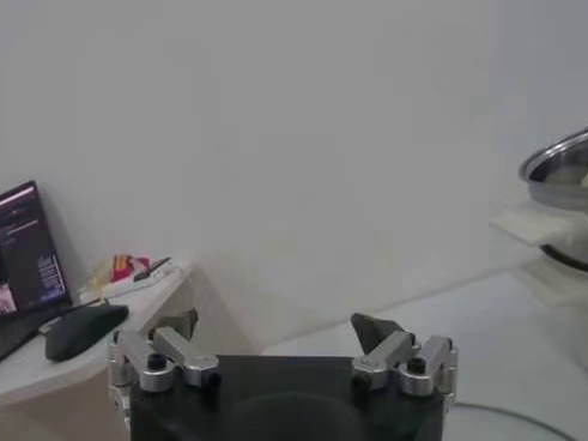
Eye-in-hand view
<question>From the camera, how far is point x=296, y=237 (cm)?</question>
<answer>69.8 centimetres.</answer>
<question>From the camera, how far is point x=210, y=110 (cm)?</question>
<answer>66.4 centimetres.</answer>
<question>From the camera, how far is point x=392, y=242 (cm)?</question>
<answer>68.9 centimetres.</answer>
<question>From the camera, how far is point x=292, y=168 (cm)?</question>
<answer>67.5 centimetres.</answer>
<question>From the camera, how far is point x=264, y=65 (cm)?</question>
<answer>64.5 centimetres.</answer>
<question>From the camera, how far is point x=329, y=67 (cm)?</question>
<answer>64.0 centimetres.</answer>
